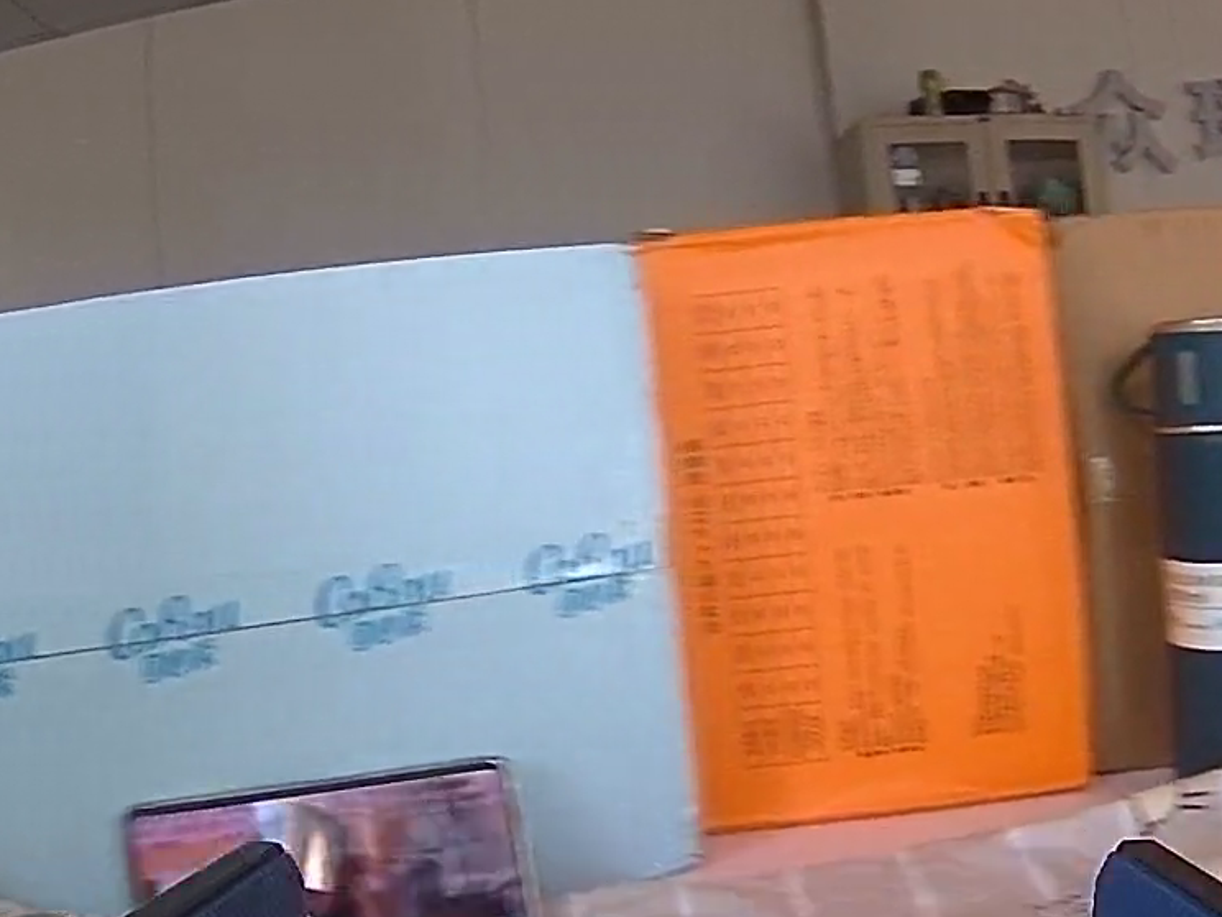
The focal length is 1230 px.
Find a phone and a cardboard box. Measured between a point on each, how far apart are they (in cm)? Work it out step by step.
Phone: pixel (408, 855), depth ≈ 46.7 cm
Cardboard box: pixel (874, 536), depth ≈ 56.5 cm
Offset in the image plane ≈ 23.4 cm
Depth offset = 56.5 − 46.7 = 9.8 cm
Distance = √(offset in the image plane² + depth offset²) = √(23.4² + 9.8²) = 25.4 cm
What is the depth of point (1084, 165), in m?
3.754
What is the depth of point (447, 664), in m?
0.487
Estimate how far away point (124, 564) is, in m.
0.445
